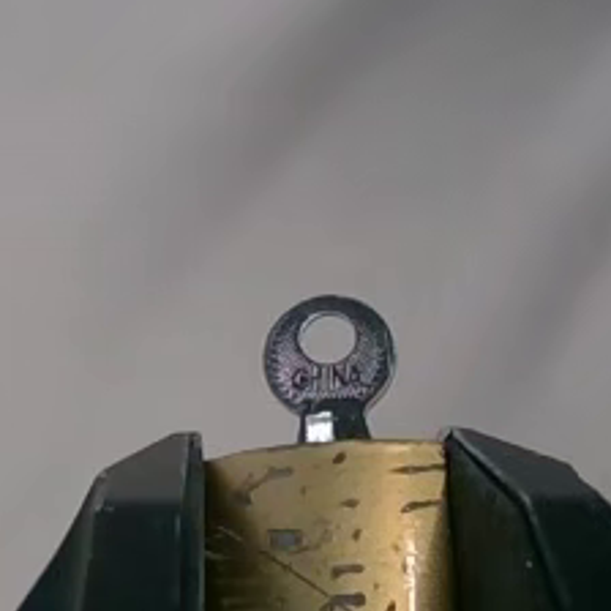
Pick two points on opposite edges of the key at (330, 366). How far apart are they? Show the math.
True size ~ 1.2 cm
Endpoints: (263, 370), (394, 363)
Apparent size = sqrt((394 - 263)**2 + (370 - 363)**2) = 131 px
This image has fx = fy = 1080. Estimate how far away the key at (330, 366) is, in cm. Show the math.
Distance = focal length * true size / apparent size = 1080 * 1.2 / 131 = 9.9 cm
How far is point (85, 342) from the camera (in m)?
0.20
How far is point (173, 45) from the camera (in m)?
0.25
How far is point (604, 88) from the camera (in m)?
0.24
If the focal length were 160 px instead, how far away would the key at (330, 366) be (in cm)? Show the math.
Distance = focal length * true size / apparent size = 160 * 1.2 / 131 = 1.5 cm
